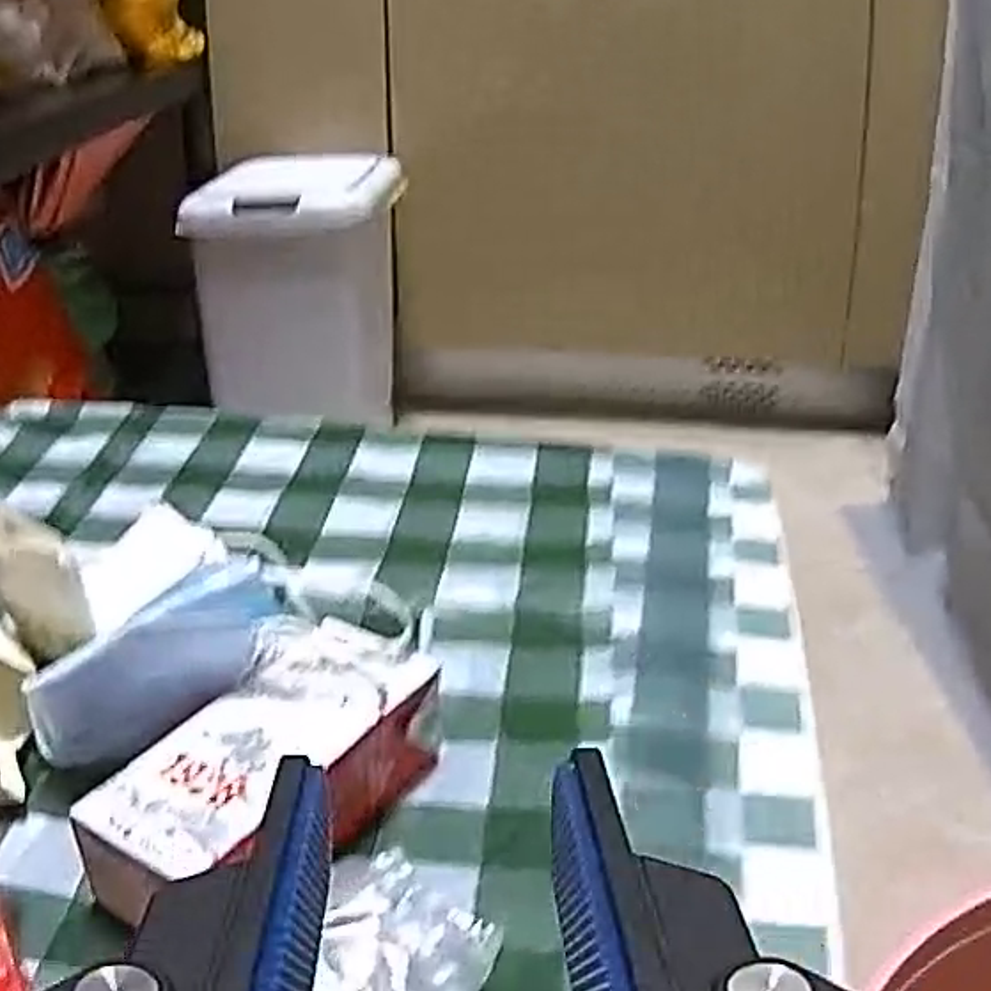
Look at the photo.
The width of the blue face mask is 36 mm.
